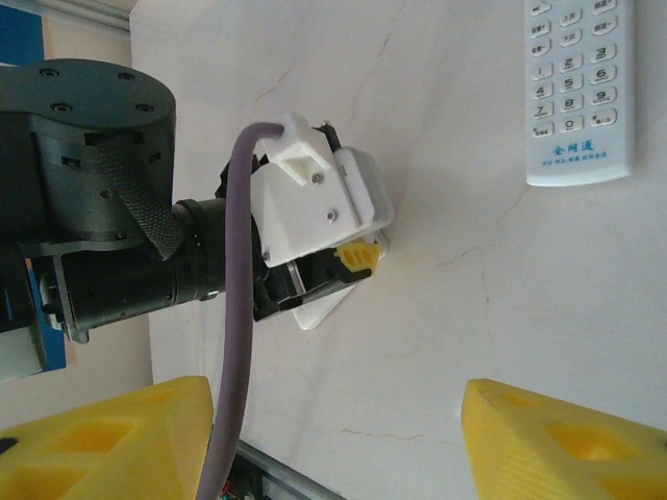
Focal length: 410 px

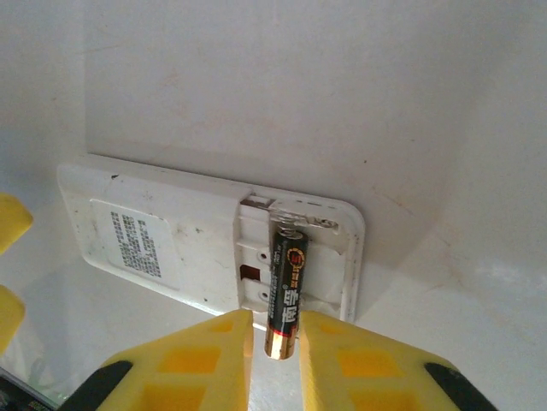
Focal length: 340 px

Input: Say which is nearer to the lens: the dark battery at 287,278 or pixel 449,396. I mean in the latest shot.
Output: pixel 449,396
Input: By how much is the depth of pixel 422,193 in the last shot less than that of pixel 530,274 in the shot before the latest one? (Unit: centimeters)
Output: 15.7
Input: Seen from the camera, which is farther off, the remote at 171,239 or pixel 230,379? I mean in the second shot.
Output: remote at 171,239
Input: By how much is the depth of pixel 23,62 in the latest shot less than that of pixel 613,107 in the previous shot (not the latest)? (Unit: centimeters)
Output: 4.5
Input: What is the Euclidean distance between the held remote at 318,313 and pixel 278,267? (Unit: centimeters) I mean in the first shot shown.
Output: 15.6
